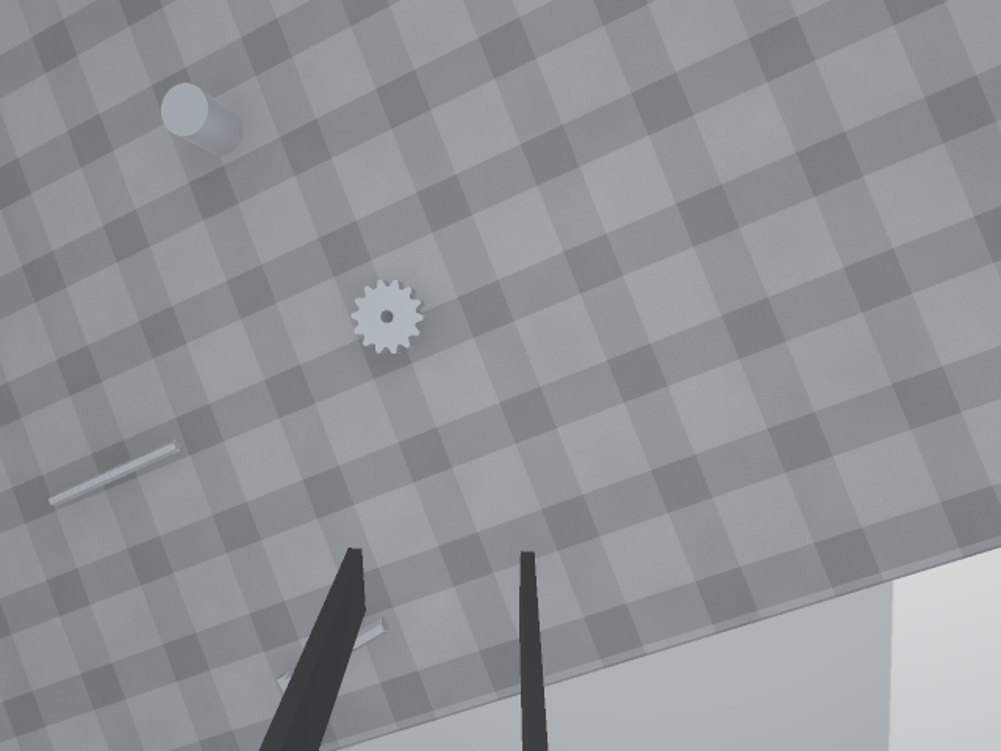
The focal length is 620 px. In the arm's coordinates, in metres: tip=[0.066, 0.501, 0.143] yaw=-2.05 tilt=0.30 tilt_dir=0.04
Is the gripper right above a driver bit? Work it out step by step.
Driver bit: at (114, 473)
Where the gripper would land: (515, 476)
Offset right in the image ≈ -0.188 m
Offset up in the image ≈ -0.007 m
Image right, in the arm's axes = (cos(yaw), sin(yaw)) = (cos(-2.05), sin(-2.05)) = (-0.461, -0.887)
Image up, in the arm's axes = (-sin(yaw), cos(yaw)) = (0.887, -0.461)
Move = offset right * image right + offset up * image up = -0.188 * (-0.461, -0.887) + (-0.007) * (0.887, -0.461) = (0.080, 0.170) m
New position = tip + move = (0.066, 0.501) + (0.080, 0.170) = (0.146, 0.671) m
Length of the move = sqrt(0.080^2 + 0.170^2) = 0.188 m
Lined up (within 0.02 m)? 0.188 >= 0.02, so no
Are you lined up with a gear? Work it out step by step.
Gear: at (379, 310)
Where the gripper would land: (515, 476)
Offset right in the image ≈ -0.058 m
Offset up in the image ≈ 0.070 m
Image right, in the arm's axes = (cos(yaw), sin(yaw)) = (cos(-2.05), sin(-2.05)) = (-0.461, -0.887)
Image up, in the arm's axes = (-sin(yaw), cos(yaw)) = (0.887, -0.461)
Move = offset right * image right + offset up * image up = -0.058 * (-0.461, -0.887) + 0.070 * (0.887, -0.461) = (0.089, 0.019) m
New position = tip + move = (0.066, 0.501) + (0.089, 0.019) = (0.155, 0.520) m
Length of the move = sqrt(0.089^2 + 0.019^2) = 0.091 m
Lined up (within 0.02 m)? 0.091 >= 0.02, so no
